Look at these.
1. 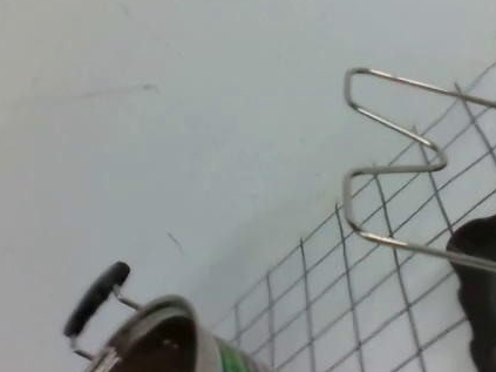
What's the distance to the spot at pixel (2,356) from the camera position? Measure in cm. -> 70.8cm
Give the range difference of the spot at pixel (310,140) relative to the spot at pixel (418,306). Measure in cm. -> 12.7cm
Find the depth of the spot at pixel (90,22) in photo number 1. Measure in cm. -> 52.8cm
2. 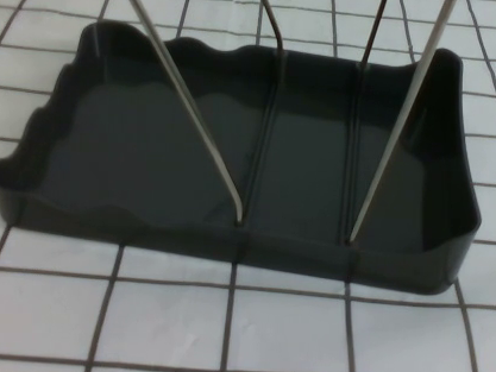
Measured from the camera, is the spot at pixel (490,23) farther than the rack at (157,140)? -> Yes
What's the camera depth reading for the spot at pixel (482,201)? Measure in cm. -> 36.5cm
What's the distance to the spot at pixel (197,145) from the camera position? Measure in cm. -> 37.7cm
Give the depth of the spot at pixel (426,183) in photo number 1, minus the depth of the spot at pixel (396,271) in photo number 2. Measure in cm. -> 23.9cm
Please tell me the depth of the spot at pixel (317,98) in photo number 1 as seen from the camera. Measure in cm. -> 57.8cm
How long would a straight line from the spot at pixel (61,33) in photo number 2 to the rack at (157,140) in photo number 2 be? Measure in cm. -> 11.4cm
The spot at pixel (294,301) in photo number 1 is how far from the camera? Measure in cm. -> 60.1cm
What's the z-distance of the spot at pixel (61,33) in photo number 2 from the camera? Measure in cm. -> 44.1cm
